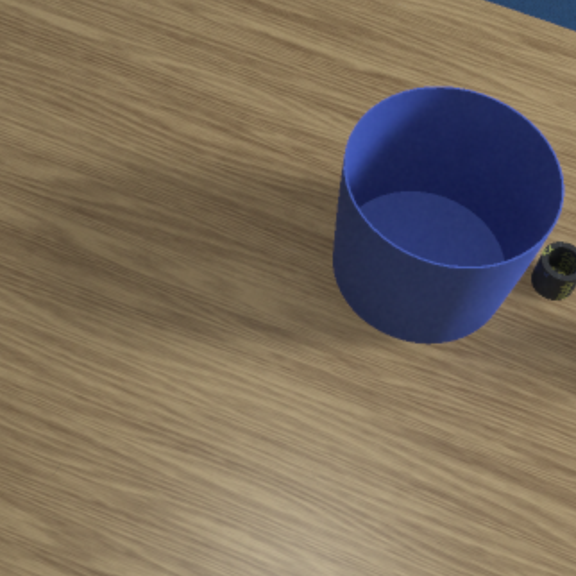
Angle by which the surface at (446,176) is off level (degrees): 85°
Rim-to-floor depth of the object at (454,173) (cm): 11.7 cm
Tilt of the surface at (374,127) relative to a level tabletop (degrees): 87°
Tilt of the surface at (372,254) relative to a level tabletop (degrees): 87°
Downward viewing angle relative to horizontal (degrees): 60°
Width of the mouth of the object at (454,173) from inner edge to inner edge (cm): 14.6 cm
